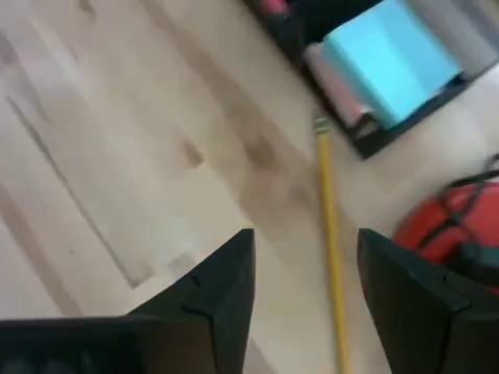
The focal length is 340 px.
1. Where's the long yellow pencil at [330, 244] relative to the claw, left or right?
right
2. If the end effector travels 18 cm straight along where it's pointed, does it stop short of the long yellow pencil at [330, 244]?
no
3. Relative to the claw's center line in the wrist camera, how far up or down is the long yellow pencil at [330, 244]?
6.5 cm down
